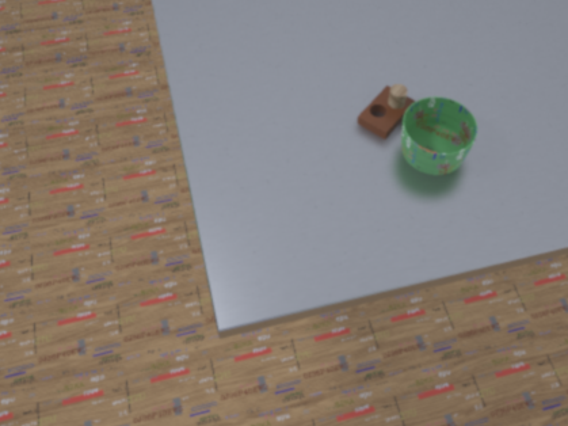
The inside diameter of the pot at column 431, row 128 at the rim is 4 inches.
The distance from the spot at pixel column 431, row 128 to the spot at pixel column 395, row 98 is 3 inches.
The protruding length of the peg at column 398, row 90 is 1 inch.
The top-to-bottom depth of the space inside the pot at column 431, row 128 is 2 inches.
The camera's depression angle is 58°.
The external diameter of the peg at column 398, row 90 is 1 inch.
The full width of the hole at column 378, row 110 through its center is 1 inch.
